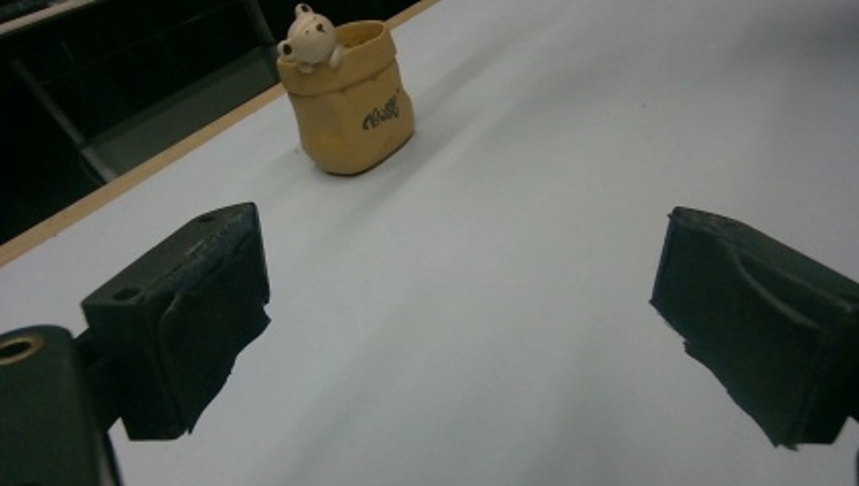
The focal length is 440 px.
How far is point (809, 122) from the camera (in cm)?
24.2
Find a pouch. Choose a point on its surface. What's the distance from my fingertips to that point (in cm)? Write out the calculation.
Where the fingertips would meet: pixel (468, 250), depth ≈ 11.2 cm
Pouch: pixel (349, 96), depth ≈ 27.3 cm
Ahead = object depth − fingertip depth = 27.3 − 11.2 = 16.1 cm
Right of the fingertips ≈ -6.0 cm
Down from the fingertips ≈ -9.3 cm
Distance = √(ahead² + right² + down²) = √(16.1² + (-6.0)² + (-9.3)²) = 19.5 cm
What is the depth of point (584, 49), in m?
0.380
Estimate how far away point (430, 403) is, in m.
0.167
